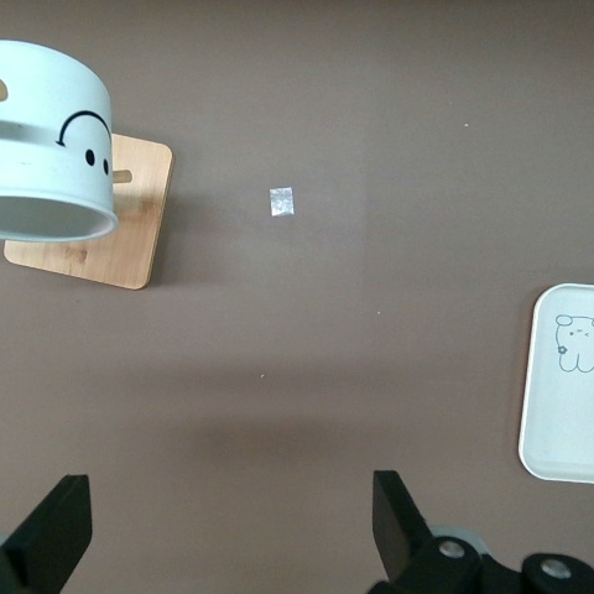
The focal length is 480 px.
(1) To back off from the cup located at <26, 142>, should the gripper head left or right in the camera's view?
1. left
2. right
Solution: 2
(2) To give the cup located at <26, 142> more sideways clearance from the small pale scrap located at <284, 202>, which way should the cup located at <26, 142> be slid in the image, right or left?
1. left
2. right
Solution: 1
